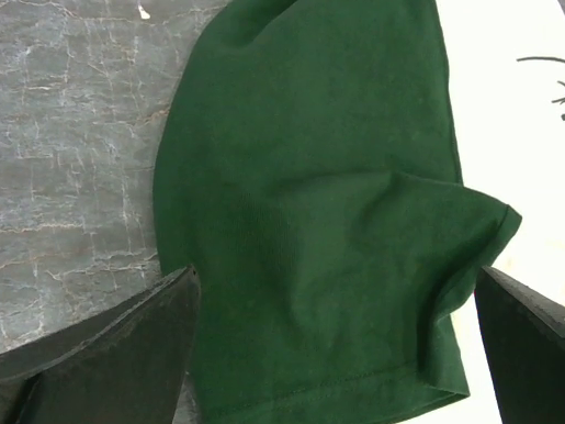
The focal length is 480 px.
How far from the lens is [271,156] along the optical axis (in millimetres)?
236

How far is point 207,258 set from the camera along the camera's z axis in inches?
8.99

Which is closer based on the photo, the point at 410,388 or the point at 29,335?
the point at 29,335

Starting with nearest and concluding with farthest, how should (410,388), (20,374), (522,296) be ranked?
(20,374) → (522,296) → (410,388)

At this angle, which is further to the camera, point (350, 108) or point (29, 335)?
point (350, 108)

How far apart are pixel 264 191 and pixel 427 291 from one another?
9.8cm

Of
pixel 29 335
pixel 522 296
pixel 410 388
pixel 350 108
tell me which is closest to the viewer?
pixel 522 296

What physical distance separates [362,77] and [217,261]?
127 mm

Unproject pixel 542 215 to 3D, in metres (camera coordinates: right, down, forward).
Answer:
(0.160, 0.002, 0.273)

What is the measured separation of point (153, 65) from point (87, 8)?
41 mm

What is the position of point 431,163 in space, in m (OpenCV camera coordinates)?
(0.087, -0.028, 0.268)

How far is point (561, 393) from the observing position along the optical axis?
0.085 meters

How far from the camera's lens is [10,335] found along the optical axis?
20.4 centimetres

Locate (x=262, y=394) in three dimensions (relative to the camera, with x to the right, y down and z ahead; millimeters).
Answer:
(-8, 83, 216)

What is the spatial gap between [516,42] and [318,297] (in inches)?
8.55

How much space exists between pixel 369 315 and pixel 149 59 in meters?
0.174

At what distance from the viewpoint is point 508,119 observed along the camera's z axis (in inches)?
11.27

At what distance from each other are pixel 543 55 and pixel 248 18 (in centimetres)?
19.7

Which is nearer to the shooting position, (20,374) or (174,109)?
(20,374)

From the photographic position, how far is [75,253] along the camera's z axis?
0.722ft

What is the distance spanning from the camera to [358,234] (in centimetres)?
23.8

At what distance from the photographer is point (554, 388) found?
8.8cm

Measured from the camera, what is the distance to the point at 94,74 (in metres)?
0.245
